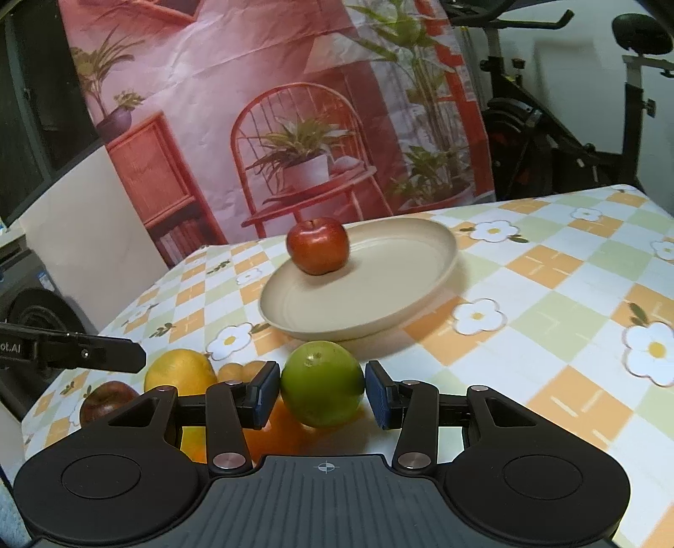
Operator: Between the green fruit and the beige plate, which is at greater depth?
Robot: the beige plate
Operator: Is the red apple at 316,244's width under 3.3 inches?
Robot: yes
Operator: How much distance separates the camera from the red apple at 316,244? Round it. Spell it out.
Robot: twelve inches
